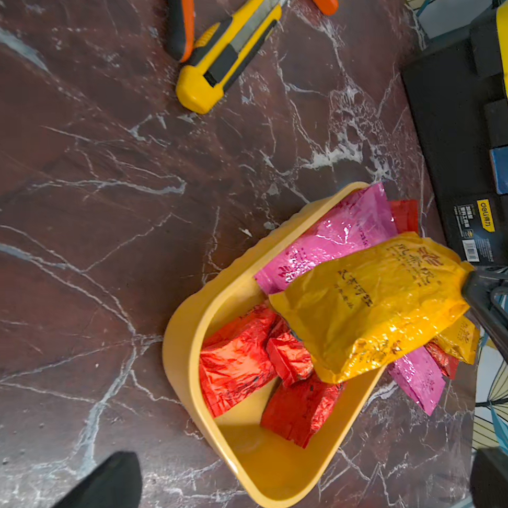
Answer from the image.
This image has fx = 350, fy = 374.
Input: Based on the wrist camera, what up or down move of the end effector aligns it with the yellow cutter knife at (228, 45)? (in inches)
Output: 4.2in up
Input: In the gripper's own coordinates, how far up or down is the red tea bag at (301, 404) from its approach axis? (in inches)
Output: 5.6in down
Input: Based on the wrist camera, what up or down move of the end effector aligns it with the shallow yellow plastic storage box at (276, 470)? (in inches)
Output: 6.5in down
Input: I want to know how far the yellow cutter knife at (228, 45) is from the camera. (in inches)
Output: about 10.6in
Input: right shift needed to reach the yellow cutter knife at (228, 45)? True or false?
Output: false
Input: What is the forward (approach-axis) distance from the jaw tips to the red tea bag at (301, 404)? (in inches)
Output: about 5.9in
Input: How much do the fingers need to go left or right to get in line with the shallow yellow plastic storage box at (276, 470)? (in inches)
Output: 0.9in left
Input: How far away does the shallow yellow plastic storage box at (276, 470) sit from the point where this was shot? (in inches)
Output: about 10.7in
